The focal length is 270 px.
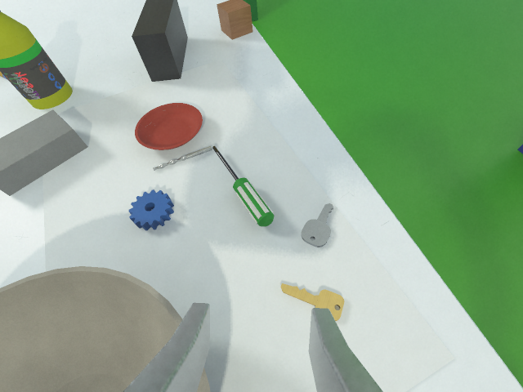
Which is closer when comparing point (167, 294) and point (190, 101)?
point (167, 294)

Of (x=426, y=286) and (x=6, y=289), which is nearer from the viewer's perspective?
(x=6, y=289)

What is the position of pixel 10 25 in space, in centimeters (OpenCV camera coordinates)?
(-27.2, -18.6, 29.7)

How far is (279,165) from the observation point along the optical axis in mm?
276

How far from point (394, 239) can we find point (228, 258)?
0.449 ft

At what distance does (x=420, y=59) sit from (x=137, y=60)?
6.922 ft

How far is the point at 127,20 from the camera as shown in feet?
1.609

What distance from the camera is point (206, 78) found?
0.371 m

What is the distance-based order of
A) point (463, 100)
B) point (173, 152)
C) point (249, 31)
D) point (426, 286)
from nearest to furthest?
point (426, 286) < point (173, 152) < point (249, 31) < point (463, 100)

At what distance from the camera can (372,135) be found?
60.44 inches

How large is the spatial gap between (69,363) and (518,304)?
138.6 centimetres

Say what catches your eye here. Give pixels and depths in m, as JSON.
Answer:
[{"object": "gear", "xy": [148, 204], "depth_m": 0.251}, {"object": "bowl", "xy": [169, 125], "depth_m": 0.315}, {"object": "block", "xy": [36, 150], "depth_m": 0.274}, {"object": "screwdriver", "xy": [250, 197], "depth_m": 0.238}, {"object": "key", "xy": [317, 300], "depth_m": 0.198}]

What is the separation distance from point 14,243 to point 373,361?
31.1cm

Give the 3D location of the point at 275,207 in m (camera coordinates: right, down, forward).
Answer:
(0.012, 0.010, 0.249)

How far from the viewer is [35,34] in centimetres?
48.4

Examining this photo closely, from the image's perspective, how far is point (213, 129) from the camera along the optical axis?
1.026 feet

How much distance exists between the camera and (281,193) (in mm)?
257

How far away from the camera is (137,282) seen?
162 millimetres
